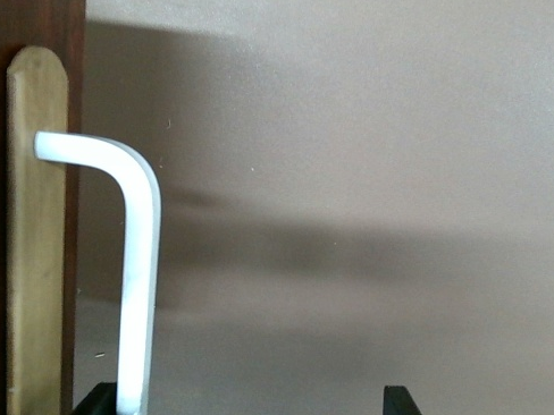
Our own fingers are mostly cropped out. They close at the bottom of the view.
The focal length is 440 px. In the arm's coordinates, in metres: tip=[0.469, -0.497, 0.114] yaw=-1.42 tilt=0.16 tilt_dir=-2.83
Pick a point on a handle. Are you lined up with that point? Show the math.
Handle: pixel (140, 281)
Spot straight below the gripper: (261, 280)
Error right in the image ≈ -0.029 m
Error up in the image ≈ 0.057 m
Image right, in the arm's axes = (cos(yaw), sin(yaw)) = (cos(-1.42), sin(-1.42)) = (0.150, -0.989)
Image up, in the arm's axes = (-sin(yaw), cos(yaw)) = (0.989, 0.150)
Move = error right * image right + error up * image up = -0.029 * (0.150, -0.989) + 0.057 * (0.989, 0.150) = (0.052, 0.037) m
Target = tip + move = (0.469, -0.497) + (0.052, 0.037) = (0.521, -0.460) m
Length of the move = sqrt(0.052^2 + 0.037^2) = 0.064 m
Lined up (within 0.02 m)? 0.064 >= 0.02, so no
